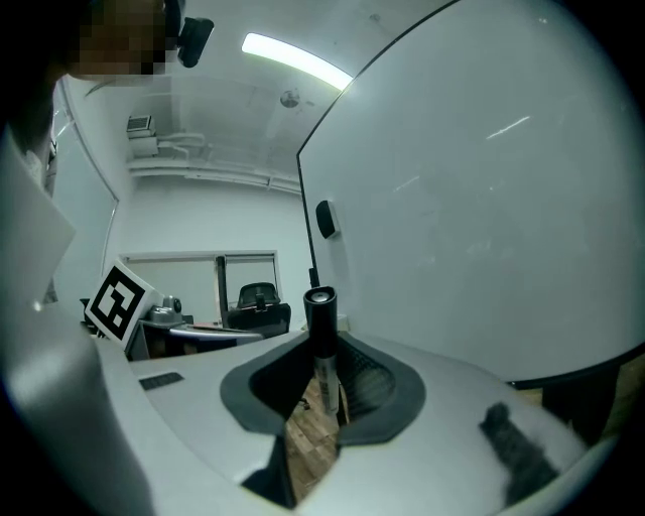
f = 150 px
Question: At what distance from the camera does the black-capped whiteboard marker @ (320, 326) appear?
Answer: 82 mm.

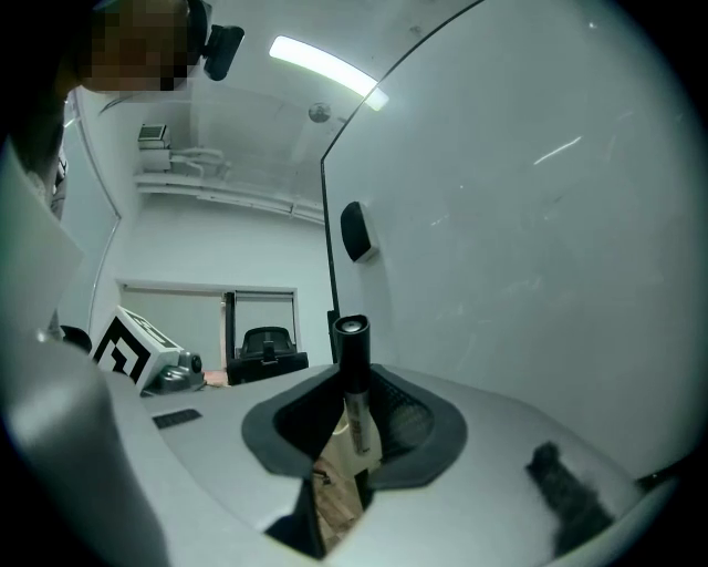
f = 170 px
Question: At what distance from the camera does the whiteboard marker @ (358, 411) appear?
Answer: 95 mm.

